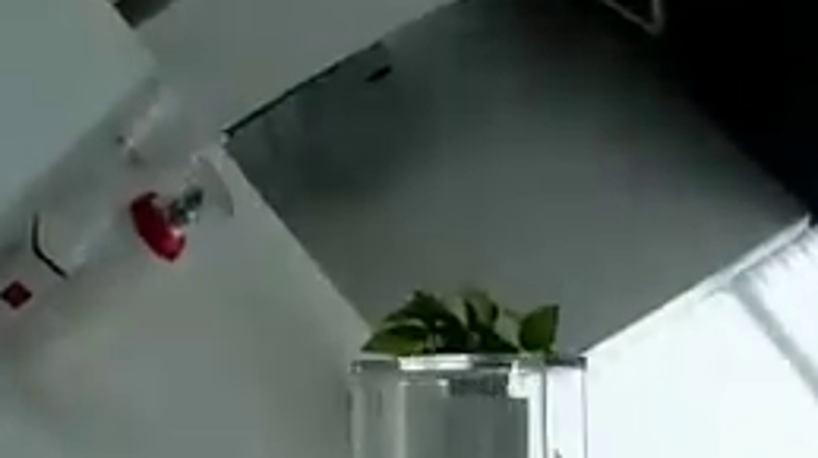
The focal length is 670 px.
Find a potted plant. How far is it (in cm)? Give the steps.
Pixel: (462, 330)
Edges: (384, 320), (558, 327)
Size in the image = √((558 − 384)² + (327 − 320)²) = 174 px
Physical size ≈ 30.8 cm
Distance from the camera = focal length × physical size / size in the image = 670 × 30.8 / 174 = 118.6 cm
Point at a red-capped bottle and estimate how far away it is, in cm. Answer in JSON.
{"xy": [159, 225], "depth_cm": 34.1}
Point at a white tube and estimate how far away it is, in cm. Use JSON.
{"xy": [33, 260], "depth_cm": 28.5}
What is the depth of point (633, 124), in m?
3.14
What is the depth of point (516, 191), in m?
3.09
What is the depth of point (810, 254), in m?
2.65
